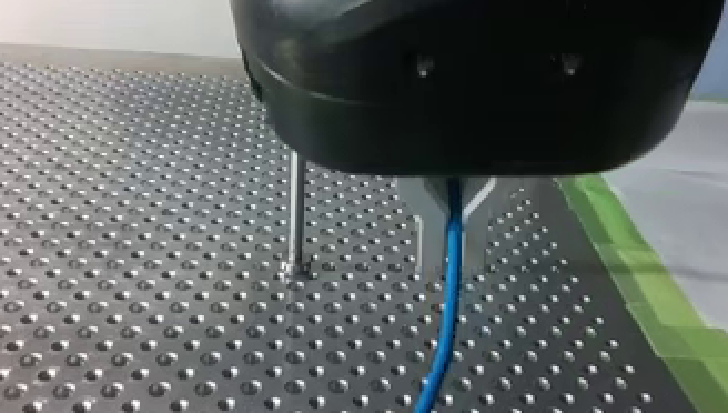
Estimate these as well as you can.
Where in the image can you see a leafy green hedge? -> I can't tell, because I don't see any leafy green hedge.
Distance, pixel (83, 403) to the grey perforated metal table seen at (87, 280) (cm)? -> about 9.2 centimeters
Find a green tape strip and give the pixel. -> (686, 336)
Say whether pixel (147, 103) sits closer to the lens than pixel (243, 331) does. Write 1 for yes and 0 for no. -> 0
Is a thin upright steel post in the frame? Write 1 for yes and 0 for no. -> 1
